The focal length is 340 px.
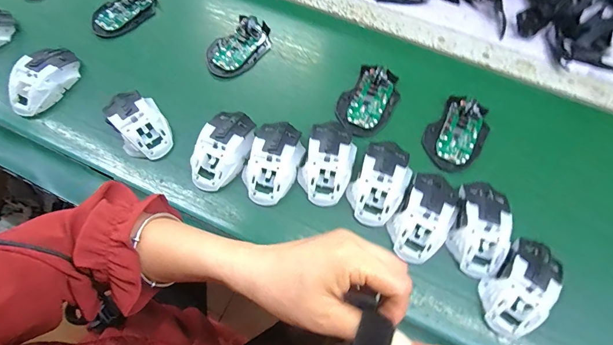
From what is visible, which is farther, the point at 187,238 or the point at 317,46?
the point at 317,46

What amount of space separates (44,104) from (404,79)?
1.730 ft

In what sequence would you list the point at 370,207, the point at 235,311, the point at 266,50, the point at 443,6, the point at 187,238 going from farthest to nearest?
the point at 235,311
the point at 443,6
the point at 266,50
the point at 370,207
the point at 187,238

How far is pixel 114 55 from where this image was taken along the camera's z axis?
52.7 cm

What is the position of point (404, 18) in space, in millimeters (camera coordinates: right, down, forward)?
(161, -255, 588)

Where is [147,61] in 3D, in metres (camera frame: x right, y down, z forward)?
(-0.244, -0.169, 0.515)

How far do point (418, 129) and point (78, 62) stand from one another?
0.509m

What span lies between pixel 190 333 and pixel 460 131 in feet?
1.546

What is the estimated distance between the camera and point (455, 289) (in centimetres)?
41.3

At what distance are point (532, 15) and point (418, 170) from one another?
0.358 meters

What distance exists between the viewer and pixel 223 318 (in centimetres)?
105.5

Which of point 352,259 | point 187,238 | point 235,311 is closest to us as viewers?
point 352,259

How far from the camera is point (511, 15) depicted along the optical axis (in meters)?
0.589

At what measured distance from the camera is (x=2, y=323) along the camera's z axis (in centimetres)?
21.8

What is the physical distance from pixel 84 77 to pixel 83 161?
0.485ft

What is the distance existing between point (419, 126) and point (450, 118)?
42mm

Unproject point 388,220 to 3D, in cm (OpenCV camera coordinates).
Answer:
(9.9, 5.9, 42.8)

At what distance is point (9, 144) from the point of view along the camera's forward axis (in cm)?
45.6

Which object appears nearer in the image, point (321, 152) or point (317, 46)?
point (321, 152)

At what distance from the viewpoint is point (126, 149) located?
1.478 ft

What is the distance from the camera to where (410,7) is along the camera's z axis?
59.5cm

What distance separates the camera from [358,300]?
0.226m

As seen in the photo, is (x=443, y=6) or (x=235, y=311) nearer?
(x=443, y=6)
